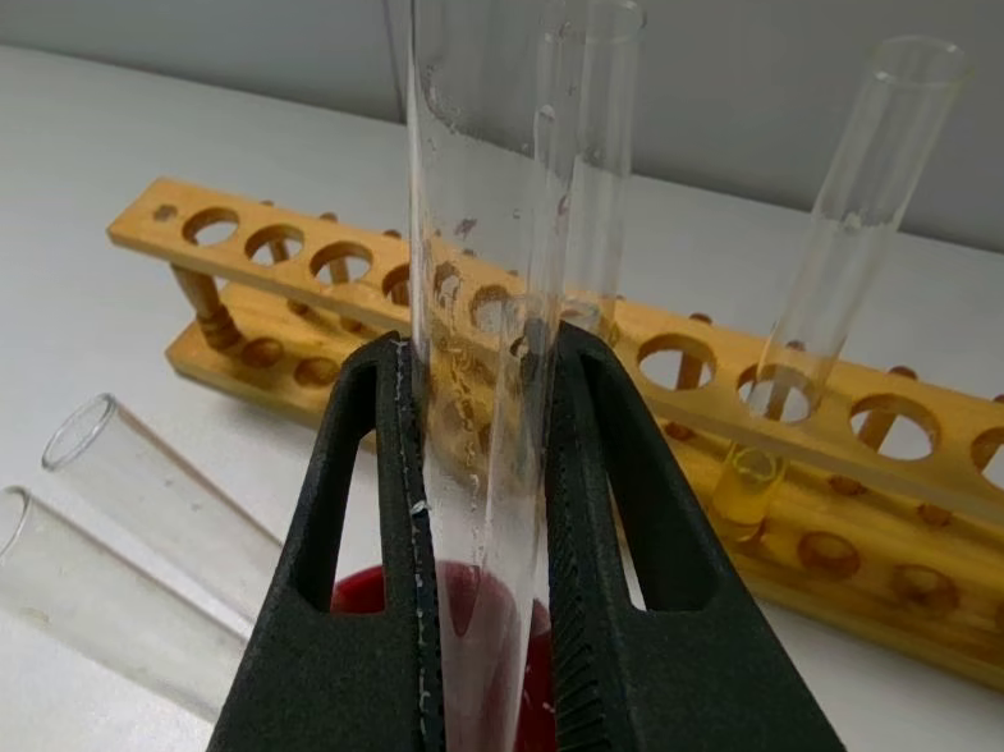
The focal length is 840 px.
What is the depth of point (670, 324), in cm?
25.3
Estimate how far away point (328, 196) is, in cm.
47.3
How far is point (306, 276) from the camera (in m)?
0.287
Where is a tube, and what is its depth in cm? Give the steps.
Pixel: (28, 563)
Edge pixels: (74, 650), (123, 557)
Apparent span = sqrt((123 - 74)^2 + (650 - 557)^2) = 105 px
Actual span: about 1.8 cm
Depth = focal length * actual span / apparent span = 840 * 1.8 / 105 = 14.4 cm
